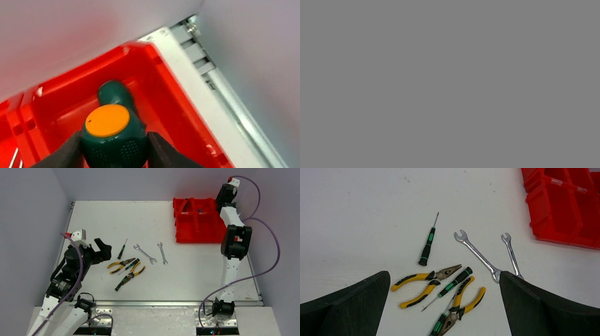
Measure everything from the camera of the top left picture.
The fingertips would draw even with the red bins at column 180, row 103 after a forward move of 4.5 cm.
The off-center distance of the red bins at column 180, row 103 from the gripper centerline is 5.0 cm to the right.
